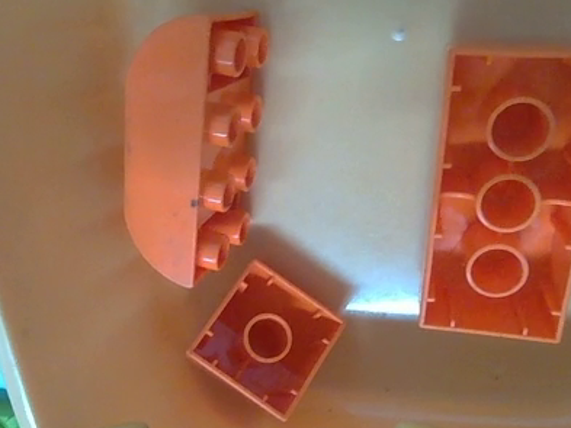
Which is more close to camera, point (45, 3) or point (144, 369)?
Answer: Point (45, 3)
Which is more close to camera, point (237, 357) or point (141, 90)?
Answer: Point (141, 90)
Which is more close to camera, point (201, 83) or point (310, 173)?
Answer: Point (201, 83)
depth of point (358, 52)
Answer: About 14.0 cm
Measure the straight-line distance from point (201, 83) to point (310, 173).
Answer: About 4.4 cm
